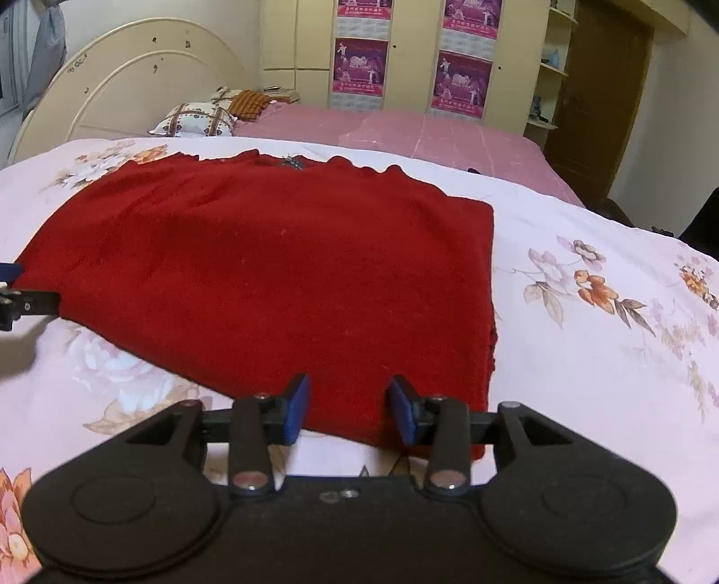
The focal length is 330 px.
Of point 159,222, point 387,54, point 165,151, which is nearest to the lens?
point 159,222

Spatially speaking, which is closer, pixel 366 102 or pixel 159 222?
pixel 159 222

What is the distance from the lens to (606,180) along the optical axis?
7.888 ft

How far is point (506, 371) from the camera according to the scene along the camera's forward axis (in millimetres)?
187

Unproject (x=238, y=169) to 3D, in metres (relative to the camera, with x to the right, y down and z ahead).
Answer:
(-0.121, -0.146, 0.317)

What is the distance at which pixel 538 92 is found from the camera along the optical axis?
2.081m

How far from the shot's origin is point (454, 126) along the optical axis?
153.3cm

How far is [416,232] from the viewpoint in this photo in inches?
9.37

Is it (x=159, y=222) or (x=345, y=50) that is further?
(x=345, y=50)

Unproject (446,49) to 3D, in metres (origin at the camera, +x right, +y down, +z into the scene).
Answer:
(0.652, -1.813, 1.768)

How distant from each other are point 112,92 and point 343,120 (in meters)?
1.211

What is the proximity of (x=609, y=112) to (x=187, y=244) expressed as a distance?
342.2 centimetres

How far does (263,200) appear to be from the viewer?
10.16 inches

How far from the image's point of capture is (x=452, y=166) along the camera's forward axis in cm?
104.6

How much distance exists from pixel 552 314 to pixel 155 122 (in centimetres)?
181.8

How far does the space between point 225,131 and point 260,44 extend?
1.455 metres

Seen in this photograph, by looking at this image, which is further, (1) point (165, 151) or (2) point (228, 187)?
(1) point (165, 151)

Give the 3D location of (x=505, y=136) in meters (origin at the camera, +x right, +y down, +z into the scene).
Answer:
(0.849, -0.963, 1.567)

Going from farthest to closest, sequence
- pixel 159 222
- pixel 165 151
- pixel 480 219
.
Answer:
1. pixel 165 151
2. pixel 480 219
3. pixel 159 222

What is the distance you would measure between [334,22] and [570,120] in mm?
2132

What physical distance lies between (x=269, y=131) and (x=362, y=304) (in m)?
1.525

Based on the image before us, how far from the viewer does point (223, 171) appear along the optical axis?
0.999ft

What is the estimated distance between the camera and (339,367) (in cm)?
14.8
